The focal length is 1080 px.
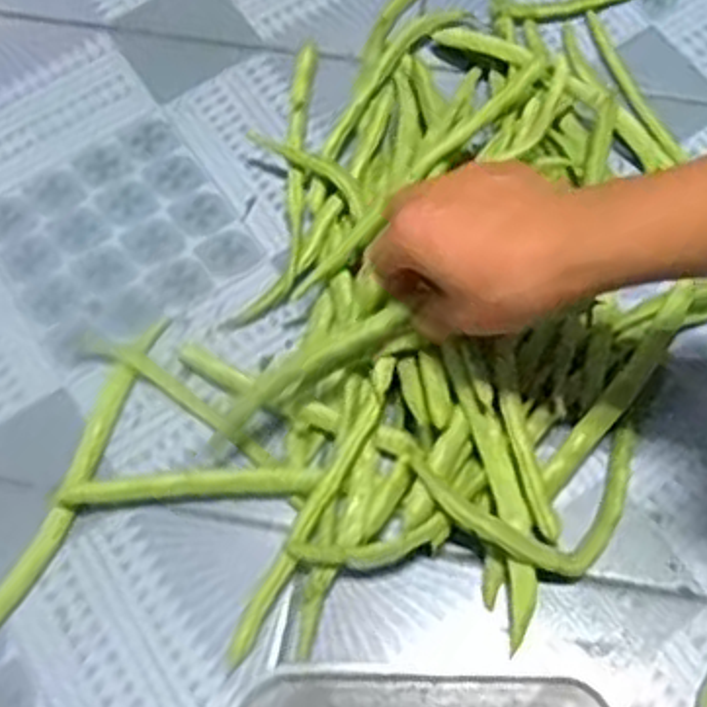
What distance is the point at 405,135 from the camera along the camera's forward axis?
2.111 ft

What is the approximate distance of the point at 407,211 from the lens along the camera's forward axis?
456 mm

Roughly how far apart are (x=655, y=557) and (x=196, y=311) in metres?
0.284

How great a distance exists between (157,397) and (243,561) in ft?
0.340

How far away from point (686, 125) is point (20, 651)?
47.4 centimetres

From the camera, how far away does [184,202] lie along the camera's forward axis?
652 millimetres

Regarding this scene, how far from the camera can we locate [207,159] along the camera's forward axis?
0.660m

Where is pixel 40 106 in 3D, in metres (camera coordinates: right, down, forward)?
(-0.200, -0.158, 0.687)

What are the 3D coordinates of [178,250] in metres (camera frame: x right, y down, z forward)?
(-0.103, -0.061, 0.643)

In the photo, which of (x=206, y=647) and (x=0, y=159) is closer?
(x=206, y=647)

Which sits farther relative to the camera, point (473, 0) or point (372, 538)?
point (473, 0)

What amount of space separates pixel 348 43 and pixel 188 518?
12.54 inches

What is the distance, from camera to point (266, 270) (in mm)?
632

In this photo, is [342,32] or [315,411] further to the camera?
[342,32]

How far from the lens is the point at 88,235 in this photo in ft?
2.130

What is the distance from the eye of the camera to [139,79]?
2.256 feet

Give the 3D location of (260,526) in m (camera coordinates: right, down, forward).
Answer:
(-0.048, 0.089, 0.575)

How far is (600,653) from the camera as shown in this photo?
1.776 feet

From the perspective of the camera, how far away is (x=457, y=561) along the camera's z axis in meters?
0.559

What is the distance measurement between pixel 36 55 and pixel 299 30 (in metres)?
0.174

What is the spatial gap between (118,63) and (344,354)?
28.9cm
